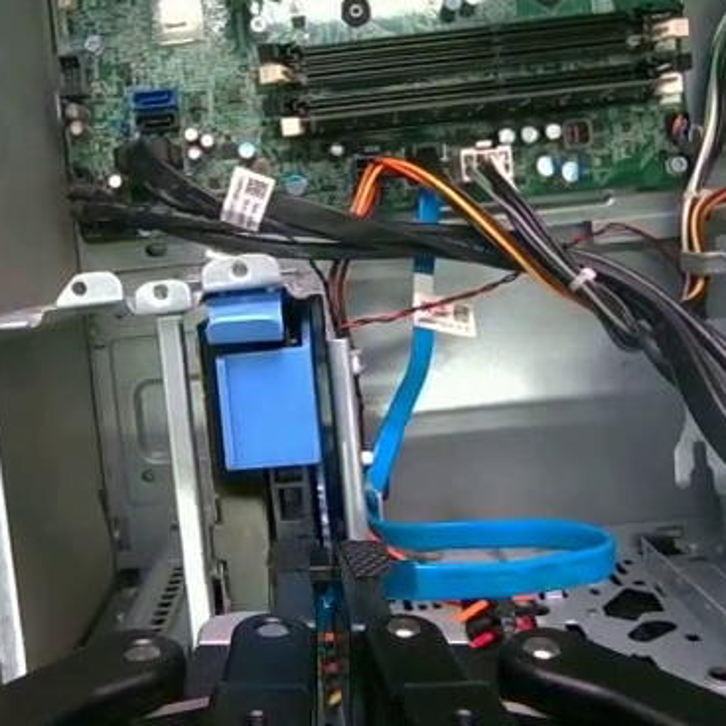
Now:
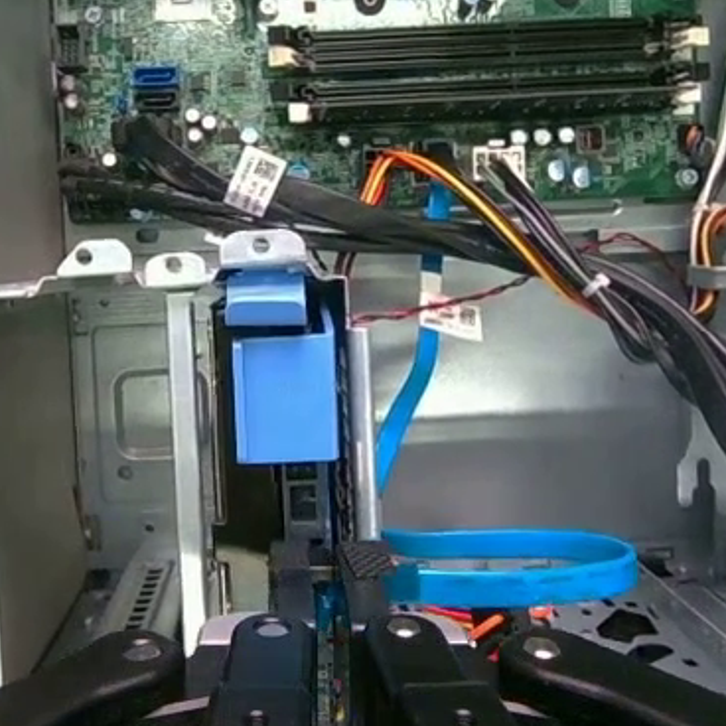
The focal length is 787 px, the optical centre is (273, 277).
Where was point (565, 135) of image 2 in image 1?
[552, 131]
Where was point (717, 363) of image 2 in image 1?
[699, 350]
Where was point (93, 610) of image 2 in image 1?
[124, 607]
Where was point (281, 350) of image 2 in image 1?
[261, 363]
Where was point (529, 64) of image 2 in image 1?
[514, 64]
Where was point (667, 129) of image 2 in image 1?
[655, 118]
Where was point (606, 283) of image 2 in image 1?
[592, 276]
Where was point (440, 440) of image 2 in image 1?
[445, 432]
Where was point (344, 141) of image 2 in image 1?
[337, 150]
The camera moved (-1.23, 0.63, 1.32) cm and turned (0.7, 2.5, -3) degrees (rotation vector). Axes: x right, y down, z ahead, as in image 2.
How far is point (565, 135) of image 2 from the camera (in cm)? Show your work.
In image 1: (552, 131)
Lens distortion: small
Corrected for the turn = (552, 131) rotated by (-0.7, -2.5, 3) degrees = (520, 157)
Disparity in x = 520 - 565 = -45 px
Pixels from centre = 520 - 273 = 247 px
Depth = (focal length * move right - pixels from centre * move ahead) / disparity = (787 * (-1.23) - 247 * 1.32) / (-45) = (-968.01 - 326.04) / (-45) = -1294.05 / (-45) = 28.8 cm
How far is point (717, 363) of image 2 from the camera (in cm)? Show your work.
In image 1: (699, 350)
Lens distortion: small
Corrected for the turn = (699, 350) rotated by (-0.7, -2.5, 3) degrees = (652, 379)
Disparity in x = 652 - 717 = -65 px
Pixels from centre = 652 - 273 = 379 px
Depth = (focal length * move right - pixels from centre * move ahead) / disparity = (787 * (-1.23) - 379 * 1.32) / (-65) = (-968.01 - 500.28) / (-65) = -1468.29 / (-65) = 22.6 cm
